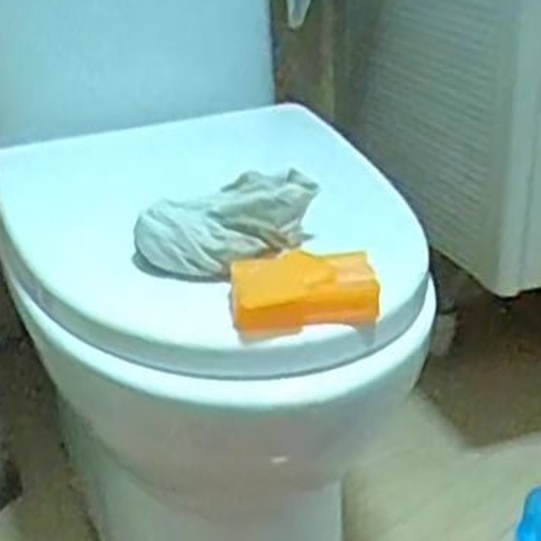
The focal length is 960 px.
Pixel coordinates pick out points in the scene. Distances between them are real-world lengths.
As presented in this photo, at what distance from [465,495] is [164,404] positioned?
0.587 meters

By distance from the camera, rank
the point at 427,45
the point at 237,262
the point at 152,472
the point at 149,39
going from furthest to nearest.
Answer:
the point at 149,39, the point at 427,45, the point at 152,472, the point at 237,262

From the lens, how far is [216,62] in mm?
1164

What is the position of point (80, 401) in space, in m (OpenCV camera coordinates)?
(-0.153, 0.105, 0.759)

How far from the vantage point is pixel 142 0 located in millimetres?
1112

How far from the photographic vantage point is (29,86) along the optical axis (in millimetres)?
1254

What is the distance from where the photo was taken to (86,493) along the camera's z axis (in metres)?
1.115

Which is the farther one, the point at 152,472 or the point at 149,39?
the point at 149,39

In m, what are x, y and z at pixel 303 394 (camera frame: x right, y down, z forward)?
(0.022, 0.085, 0.663)

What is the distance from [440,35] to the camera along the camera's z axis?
3.177 feet

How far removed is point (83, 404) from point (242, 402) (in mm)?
163

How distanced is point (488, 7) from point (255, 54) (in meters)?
0.400

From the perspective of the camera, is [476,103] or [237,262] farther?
[476,103]

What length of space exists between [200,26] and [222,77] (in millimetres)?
69

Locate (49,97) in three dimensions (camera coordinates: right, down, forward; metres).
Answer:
(-0.288, -0.224, 1.261)

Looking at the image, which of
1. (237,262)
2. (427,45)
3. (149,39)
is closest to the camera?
(237,262)

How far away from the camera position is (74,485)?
1.151m

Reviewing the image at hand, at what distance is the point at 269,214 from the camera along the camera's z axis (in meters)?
0.774

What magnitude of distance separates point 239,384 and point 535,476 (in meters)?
0.654

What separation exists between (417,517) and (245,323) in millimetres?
562

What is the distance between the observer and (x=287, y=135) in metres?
1.037

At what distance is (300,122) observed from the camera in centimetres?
101.4

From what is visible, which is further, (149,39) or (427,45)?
(149,39)
